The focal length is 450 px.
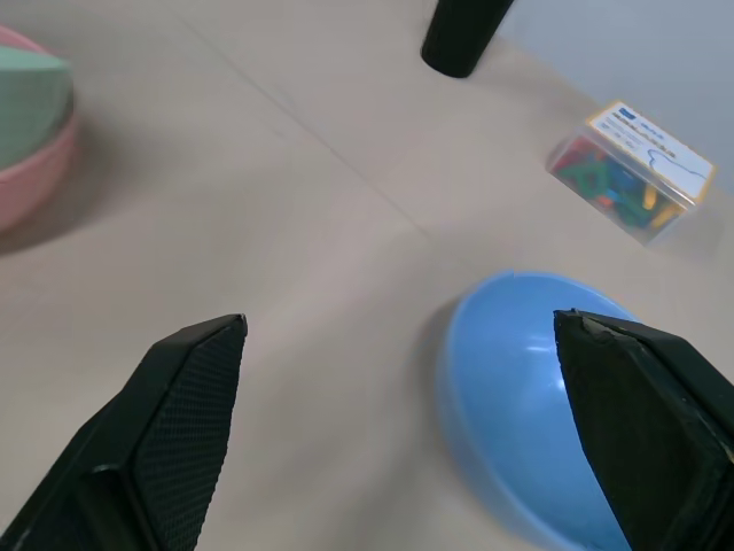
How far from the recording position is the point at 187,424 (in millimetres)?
70

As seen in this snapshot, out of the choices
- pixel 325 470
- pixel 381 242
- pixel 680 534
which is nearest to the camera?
pixel 680 534

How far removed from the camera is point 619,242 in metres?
0.39

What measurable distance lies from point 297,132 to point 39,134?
17.0cm

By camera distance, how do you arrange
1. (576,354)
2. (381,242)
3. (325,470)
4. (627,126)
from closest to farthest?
(576,354) < (325,470) < (381,242) < (627,126)

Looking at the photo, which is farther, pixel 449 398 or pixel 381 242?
pixel 381 242

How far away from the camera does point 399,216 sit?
32.5cm

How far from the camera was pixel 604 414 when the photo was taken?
0.08m

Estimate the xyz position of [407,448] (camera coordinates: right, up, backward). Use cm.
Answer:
(2.3, -8.5, -22.3)

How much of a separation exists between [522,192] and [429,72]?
170mm

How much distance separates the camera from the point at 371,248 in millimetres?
296

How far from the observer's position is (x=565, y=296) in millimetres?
258

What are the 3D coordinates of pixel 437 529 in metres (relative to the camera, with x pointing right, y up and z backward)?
(0.034, -0.116, -0.204)

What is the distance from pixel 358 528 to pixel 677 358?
0.16 meters

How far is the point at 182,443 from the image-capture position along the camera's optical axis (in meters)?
0.07

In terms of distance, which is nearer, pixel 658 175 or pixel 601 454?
pixel 601 454

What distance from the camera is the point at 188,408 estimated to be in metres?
0.07

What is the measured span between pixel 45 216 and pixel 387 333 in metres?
0.19

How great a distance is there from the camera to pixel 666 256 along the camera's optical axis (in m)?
0.40

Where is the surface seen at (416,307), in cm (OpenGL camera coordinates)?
(3.4, -1.9, -27.8)

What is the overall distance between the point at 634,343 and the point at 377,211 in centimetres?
25.5

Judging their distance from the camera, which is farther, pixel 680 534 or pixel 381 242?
pixel 381 242
